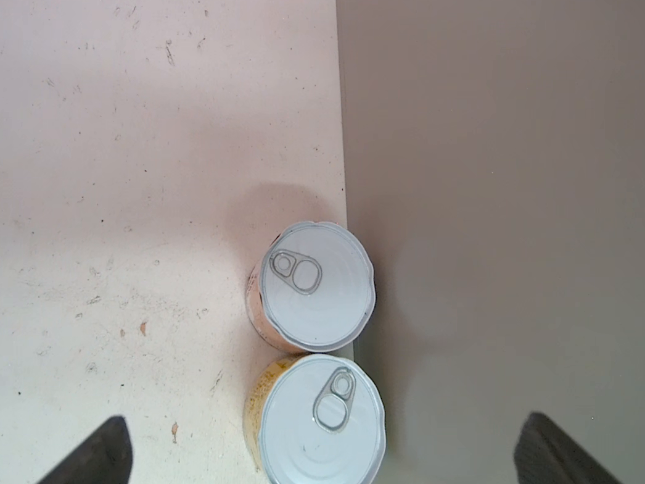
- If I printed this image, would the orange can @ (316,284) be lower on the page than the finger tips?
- No.
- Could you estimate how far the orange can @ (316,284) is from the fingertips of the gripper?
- The gap is 6.3 inches.
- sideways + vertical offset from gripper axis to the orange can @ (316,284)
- Shift 0.1 inches left and 2.6 inches down.
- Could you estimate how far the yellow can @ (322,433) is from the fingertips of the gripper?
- The gap is 5.9 inches.
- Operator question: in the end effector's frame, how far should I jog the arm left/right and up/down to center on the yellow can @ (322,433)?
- Move 0.1 inches right and 4.7 inches down.
